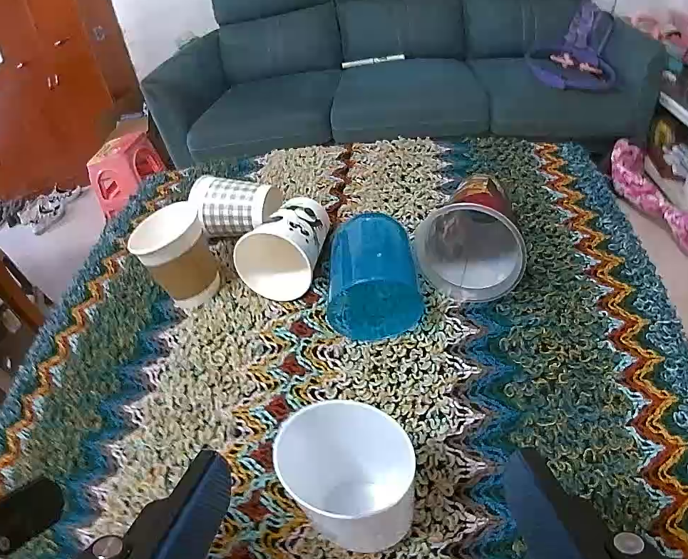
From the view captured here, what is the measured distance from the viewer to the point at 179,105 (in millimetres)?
1607

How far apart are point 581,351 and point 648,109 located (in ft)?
5.25

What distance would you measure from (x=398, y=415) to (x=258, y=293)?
0.581 feet

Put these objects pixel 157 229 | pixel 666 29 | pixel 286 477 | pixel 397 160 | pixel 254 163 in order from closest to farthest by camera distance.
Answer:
pixel 286 477 < pixel 157 229 < pixel 397 160 < pixel 254 163 < pixel 666 29

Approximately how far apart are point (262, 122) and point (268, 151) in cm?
11.8

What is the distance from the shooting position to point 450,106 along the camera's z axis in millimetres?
1452

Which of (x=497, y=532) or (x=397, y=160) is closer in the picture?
(x=497, y=532)

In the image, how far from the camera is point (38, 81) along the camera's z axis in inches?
76.35

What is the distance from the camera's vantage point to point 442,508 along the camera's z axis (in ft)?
0.78

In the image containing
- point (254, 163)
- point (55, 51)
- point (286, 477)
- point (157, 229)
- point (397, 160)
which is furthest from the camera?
point (55, 51)

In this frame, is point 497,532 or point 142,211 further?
point 142,211

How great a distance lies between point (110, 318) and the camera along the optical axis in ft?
1.38

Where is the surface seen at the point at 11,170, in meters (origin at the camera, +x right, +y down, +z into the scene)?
(-2.317, -0.848, 2.372)

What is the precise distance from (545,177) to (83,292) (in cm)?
57.8

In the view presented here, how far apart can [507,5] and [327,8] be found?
80.8 centimetres

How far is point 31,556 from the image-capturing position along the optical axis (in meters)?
0.24

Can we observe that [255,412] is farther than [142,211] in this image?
No

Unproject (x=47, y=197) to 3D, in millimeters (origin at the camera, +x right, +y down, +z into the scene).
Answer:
(-1899, -587, 2335)

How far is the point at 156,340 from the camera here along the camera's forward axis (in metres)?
0.39

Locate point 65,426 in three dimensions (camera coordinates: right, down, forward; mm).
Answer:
(-257, 124, 328)

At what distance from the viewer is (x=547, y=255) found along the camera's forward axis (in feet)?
1.27

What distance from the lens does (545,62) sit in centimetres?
152.2

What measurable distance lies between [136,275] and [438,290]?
334 mm
